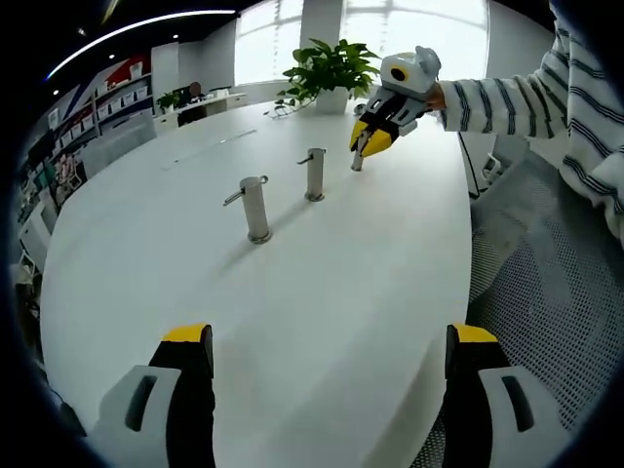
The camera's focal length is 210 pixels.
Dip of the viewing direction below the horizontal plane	43 deg
